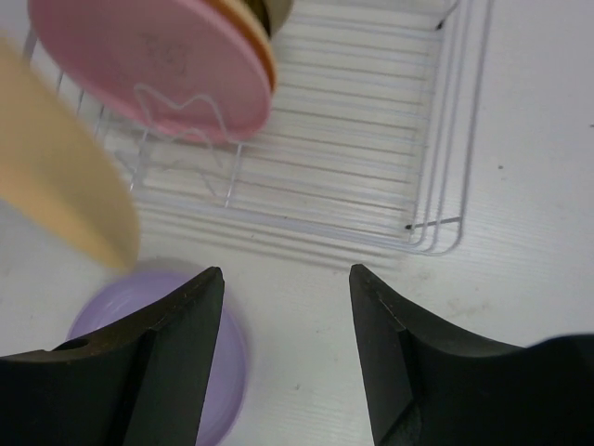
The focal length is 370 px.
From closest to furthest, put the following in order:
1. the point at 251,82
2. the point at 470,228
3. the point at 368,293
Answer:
the point at 368,293, the point at 251,82, the point at 470,228

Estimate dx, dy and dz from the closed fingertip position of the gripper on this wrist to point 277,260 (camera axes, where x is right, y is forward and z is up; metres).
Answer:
(-0.017, 0.241, -0.018)

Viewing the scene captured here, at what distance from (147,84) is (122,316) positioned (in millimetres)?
242

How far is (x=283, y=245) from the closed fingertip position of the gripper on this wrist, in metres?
0.243

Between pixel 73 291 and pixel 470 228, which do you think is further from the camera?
pixel 73 291

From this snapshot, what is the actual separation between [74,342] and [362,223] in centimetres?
33.2

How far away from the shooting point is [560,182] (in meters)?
0.373

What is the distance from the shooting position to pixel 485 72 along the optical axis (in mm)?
395

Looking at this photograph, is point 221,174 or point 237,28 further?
point 221,174

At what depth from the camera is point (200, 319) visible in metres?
0.114

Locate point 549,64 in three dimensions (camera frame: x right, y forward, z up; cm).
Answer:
(27.0, 39.0, 17.3)

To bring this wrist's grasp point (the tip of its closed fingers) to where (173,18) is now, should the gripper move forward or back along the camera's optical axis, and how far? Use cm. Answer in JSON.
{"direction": "forward", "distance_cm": 10.7}

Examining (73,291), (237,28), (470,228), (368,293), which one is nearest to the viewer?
(368,293)

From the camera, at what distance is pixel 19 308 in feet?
1.348

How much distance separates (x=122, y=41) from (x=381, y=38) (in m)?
0.271

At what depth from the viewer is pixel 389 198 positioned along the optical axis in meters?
0.388

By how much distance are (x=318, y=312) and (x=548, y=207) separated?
25.9 centimetres

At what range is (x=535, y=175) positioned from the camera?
0.377 m

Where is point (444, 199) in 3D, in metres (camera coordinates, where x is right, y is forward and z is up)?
(0.140, 0.353, 0.025)

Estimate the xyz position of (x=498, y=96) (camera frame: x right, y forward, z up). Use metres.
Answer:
(0.215, 0.391, 0.139)

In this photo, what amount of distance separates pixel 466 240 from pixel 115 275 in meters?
0.379

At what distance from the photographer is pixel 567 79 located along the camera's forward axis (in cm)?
38.6

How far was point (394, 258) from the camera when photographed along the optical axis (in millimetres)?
379

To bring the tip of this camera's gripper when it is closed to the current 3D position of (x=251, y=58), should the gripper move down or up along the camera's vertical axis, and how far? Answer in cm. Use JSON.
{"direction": "up", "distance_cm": 14.5}

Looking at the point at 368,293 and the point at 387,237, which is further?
the point at 387,237

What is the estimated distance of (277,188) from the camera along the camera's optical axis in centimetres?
40.0

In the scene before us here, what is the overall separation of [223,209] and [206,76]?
14.0 centimetres
